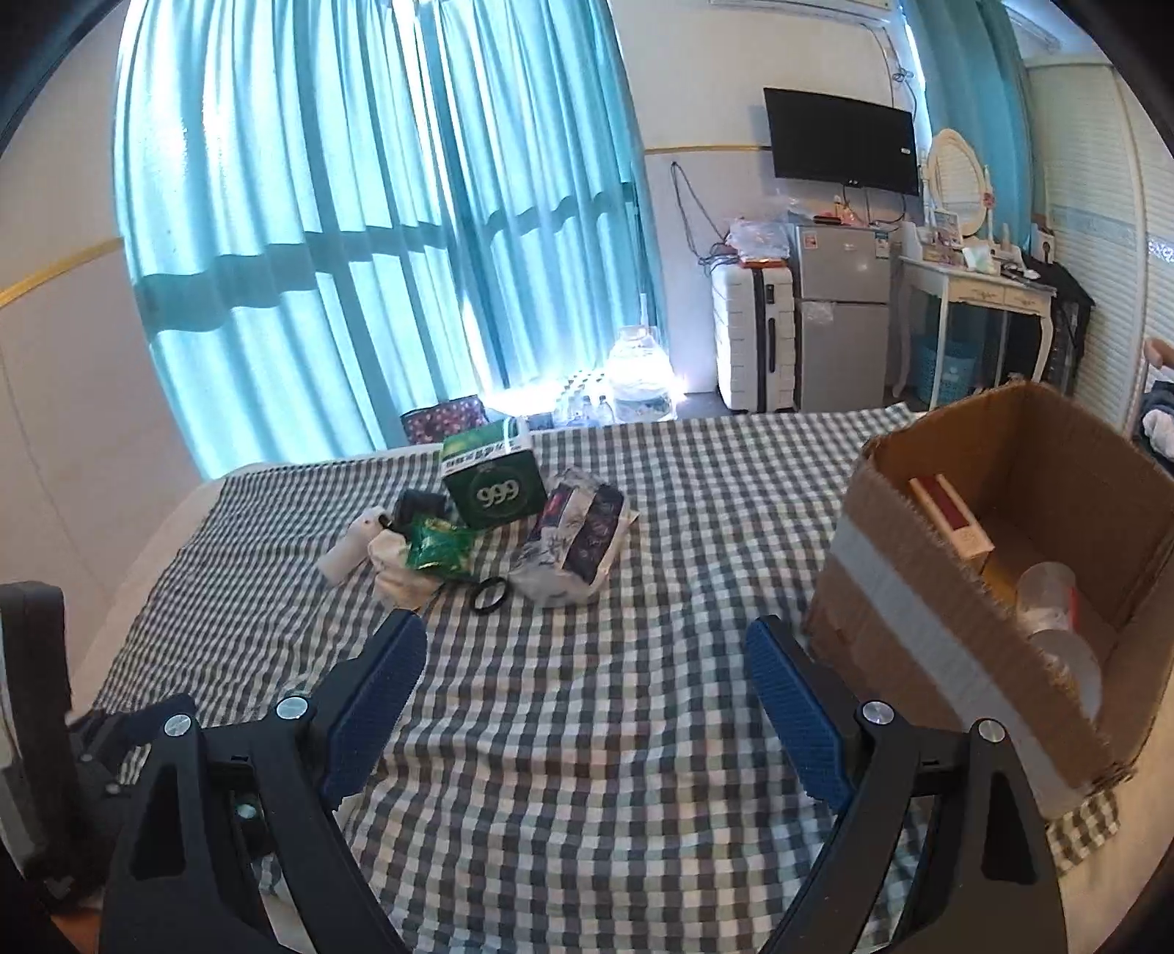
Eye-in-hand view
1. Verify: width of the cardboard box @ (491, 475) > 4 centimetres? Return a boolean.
True
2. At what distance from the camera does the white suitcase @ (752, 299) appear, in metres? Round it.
1.42 metres
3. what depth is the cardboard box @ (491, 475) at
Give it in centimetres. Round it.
41 centimetres
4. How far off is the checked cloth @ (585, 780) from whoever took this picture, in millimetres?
235 millimetres
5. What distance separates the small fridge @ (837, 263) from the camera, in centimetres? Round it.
128 centimetres
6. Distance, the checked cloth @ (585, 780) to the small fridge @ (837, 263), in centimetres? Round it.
170 centimetres
